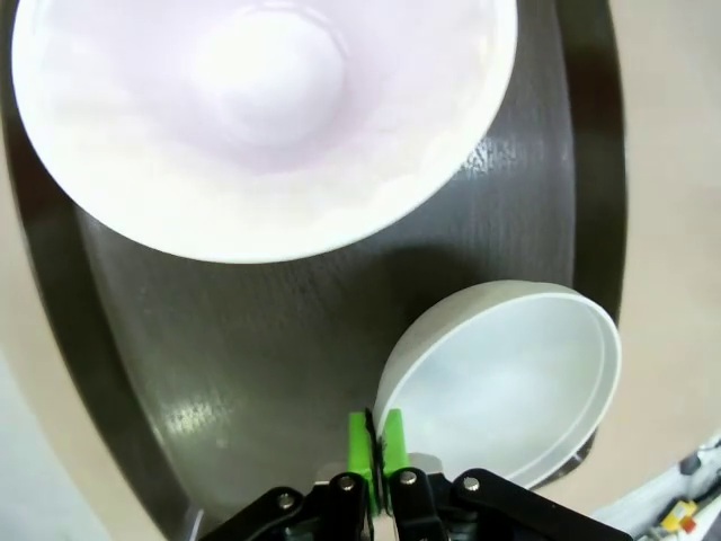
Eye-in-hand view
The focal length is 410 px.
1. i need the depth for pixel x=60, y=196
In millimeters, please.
148 mm
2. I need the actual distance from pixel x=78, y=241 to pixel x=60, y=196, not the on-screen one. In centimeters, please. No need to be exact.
2 cm
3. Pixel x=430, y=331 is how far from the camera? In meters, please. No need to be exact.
0.13 m
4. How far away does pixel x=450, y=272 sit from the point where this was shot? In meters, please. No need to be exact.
0.20 m
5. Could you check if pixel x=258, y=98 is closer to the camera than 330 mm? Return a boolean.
true
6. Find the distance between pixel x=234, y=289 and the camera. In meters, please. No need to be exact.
0.18 m
